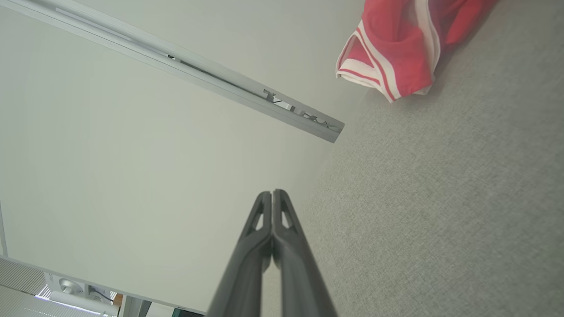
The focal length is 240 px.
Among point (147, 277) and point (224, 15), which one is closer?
point (224, 15)

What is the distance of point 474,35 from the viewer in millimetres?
214

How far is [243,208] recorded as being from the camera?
81.0 cm

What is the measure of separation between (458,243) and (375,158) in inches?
5.65

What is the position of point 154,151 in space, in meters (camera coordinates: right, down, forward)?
(-0.394, -0.020, 0.726)

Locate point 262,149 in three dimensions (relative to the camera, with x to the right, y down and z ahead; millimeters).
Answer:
(-58, -25, 734)

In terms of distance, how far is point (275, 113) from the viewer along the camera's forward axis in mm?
695

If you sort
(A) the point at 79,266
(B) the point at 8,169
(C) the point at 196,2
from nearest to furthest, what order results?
(C) the point at 196,2 < (B) the point at 8,169 < (A) the point at 79,266

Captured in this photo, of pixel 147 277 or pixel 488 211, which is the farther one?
pixel 147 277

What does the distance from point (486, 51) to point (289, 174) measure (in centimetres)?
60.5

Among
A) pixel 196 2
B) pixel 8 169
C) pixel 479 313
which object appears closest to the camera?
pixel 479 313

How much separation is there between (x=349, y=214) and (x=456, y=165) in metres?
0.139

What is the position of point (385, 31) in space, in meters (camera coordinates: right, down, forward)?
(0.094, -0.117, 0.223)

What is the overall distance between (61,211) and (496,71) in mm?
1155

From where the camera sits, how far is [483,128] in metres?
0.173

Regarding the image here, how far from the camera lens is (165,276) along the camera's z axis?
3.030ft

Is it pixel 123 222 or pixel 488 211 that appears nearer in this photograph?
pixel 488 211

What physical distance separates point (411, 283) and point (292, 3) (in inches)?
24.51

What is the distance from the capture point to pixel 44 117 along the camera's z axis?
66.2 centimetres

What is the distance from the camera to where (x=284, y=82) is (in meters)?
0.665

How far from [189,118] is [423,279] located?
0.666 metres

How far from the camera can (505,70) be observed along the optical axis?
0.175m

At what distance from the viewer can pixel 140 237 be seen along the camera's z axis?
851mm
